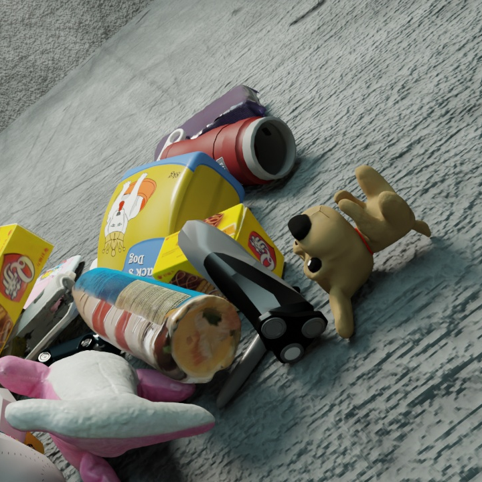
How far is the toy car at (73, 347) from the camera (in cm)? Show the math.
Opposite edges: (36, 360), (117, 348)
Actual size across the line of sight ≈ 9.7 cm
Size in the image = √((117 − 36)² + (360 − 348)²) = 82 px
Focal length ≈ 610 px
Distance from the camera = focal length × actual size / size in the image = 610 × 9.7 / 82 = 72.2 cm
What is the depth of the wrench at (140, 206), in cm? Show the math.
Opposite edges: (188, 160), (100, 265)
Actual size across the line of sight ≈ 20.0 cm
Size in the image = √((188 − 100)² + (265 − 160)²) = 137 px
Distance from the camera = focal length × actual size / size in the image = 610 × 20.0 / 137 = 89.1 cm
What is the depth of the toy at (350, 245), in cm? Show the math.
Opposite edges: (333, 320), (430, 229)
Actual size across the line of sight ≈ 11.3 cm
Size in the image = √((430 − 333)² + (320 − 229)²) = 133 px
Distance from the camera = focal length × actual size / size in the image = 610 × 11.3 / 133 = 51.8 cm
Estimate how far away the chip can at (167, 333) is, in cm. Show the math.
Opposite edges: (72, 294), (240, 339)
Actual size across the line of sight ≈ 17.0 cm
Size in the image = √((240 − 72)² + (339 − 294)²) = 174 px
Distance from the camera = focal length × actual size / size in the image = 610 × 17.0 / 174 = 59.6 cm
